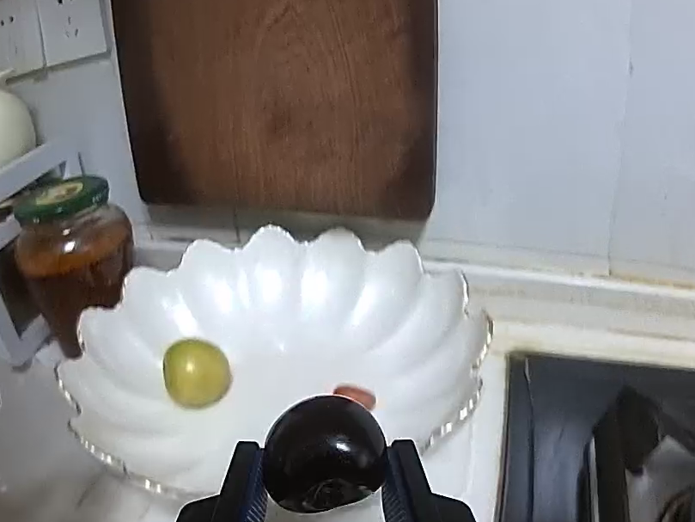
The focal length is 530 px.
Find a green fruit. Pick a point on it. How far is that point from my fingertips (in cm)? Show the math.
Where the fingertips would meet: at (328, 458), depth ≈ 12.9 cm
Green fruit: at (194, 367), depth ≈ 34.8 cm
Ahead = object depth − fingertip depth = 34.8 − 12.9 = 21.9 cm
Right of the fingertips ≈ -8.8 cm
Down from the fingertips ≈ 0.0 cm
Straight-line distance = √(ahead² + right² + down²) = √(21.9² + (-8.8)² + 0.0²) = 23.6 cm
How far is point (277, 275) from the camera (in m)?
0.455
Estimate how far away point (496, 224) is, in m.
0.419
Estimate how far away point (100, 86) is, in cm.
44.8
